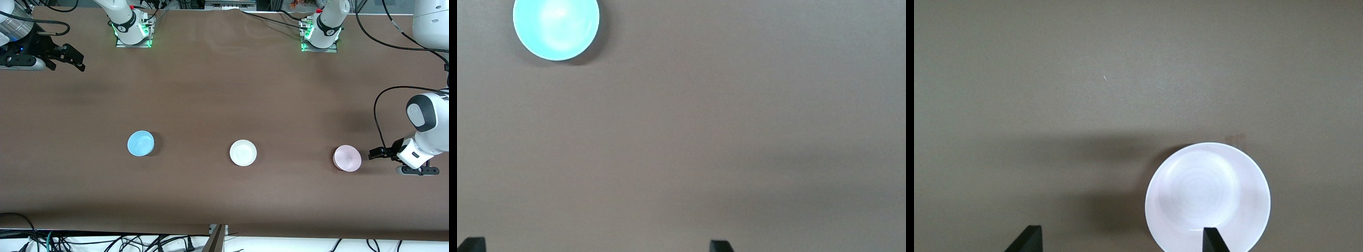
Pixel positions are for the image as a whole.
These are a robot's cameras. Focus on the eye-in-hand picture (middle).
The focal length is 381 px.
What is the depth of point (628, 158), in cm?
58.3
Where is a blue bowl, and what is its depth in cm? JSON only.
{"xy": [556, 16], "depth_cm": 55.4}
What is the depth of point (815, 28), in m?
0.547
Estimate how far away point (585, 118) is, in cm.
57.8
